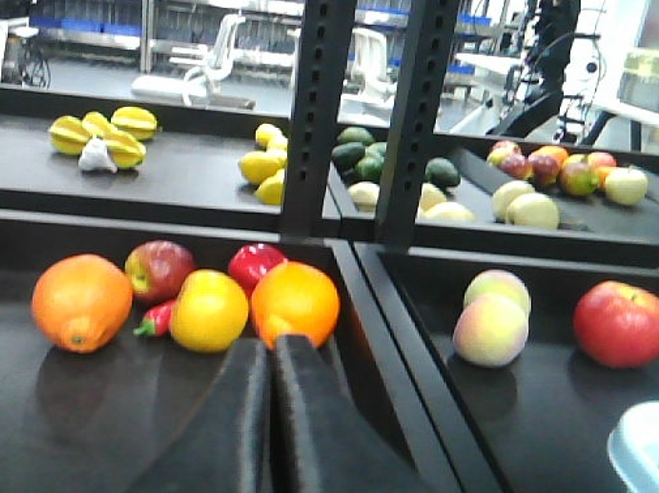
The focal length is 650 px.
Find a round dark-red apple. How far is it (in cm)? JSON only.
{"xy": [621, 321], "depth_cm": 70.2}
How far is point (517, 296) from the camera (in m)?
0.752
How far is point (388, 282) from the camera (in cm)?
72.3
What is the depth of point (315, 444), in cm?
8.1
